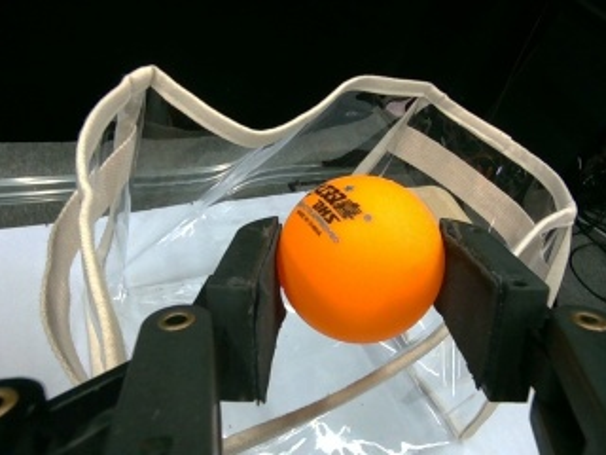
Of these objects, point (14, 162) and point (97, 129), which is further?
point (14, 162)

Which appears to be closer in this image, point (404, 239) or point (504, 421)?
point (404, 239)

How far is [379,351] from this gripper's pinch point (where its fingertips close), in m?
0.271

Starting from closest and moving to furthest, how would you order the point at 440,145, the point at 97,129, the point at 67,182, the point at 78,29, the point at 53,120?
the point at 97,129
the point at 440,145
the point at 78,29
the point at 53,120
the point at 67,182

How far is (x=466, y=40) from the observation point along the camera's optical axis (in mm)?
1195

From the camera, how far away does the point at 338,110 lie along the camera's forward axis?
0.269 meters

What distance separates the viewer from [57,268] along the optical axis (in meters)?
0.170

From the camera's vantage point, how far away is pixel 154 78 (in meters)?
0.209

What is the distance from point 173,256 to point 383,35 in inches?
38.94

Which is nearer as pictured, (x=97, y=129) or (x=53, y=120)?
(x=97, y=129)

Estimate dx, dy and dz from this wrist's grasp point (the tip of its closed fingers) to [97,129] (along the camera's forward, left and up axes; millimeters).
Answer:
(60, 98, 46)

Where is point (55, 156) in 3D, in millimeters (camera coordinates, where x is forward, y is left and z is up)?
(1325, 771, 222)

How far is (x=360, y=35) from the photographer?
1102mm

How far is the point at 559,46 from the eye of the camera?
1095 mm

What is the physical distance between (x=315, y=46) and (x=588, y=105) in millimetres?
837

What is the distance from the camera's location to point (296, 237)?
75 mm

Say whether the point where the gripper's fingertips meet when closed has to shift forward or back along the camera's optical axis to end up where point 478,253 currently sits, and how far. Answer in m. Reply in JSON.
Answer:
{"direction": "back", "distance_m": 0.037}

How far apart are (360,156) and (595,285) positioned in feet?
4.798

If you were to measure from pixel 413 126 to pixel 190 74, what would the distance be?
0.893 metres

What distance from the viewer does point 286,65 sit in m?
1.114

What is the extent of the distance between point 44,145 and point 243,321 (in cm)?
153.1

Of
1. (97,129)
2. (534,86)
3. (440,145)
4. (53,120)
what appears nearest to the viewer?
(97,129)

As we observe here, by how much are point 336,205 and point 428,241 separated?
1.8cm

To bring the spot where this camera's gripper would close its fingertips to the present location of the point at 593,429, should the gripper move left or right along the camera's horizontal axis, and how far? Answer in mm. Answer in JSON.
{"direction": "right", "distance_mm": 20}

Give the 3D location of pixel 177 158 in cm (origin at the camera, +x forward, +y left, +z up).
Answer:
(25.1, 7.5, 4.1)

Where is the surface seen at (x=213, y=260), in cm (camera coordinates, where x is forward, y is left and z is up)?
(38.2, 8.1, -3.0)

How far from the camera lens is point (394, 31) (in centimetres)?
111.9
